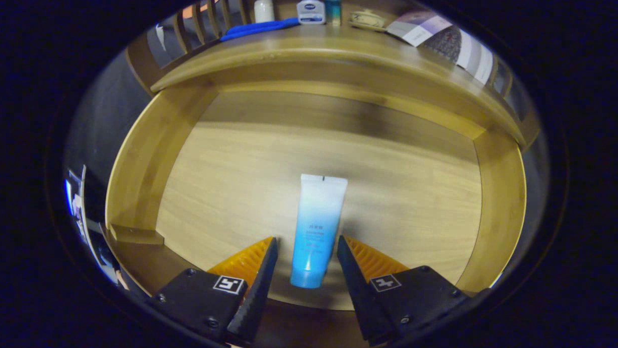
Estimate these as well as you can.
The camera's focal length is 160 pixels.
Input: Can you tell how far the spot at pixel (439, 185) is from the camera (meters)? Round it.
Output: Looks like 0.17 meters.
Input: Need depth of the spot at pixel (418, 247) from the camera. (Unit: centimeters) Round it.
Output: Looks like 14 centimeters.
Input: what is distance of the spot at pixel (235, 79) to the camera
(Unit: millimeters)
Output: 200 millimeters.
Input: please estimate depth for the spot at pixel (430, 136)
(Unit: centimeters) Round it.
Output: The depth is 19 centimeters.
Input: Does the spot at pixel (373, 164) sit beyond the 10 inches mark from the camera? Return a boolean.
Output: False
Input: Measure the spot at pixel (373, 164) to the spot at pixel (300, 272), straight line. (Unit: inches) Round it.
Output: Around 6 inches.
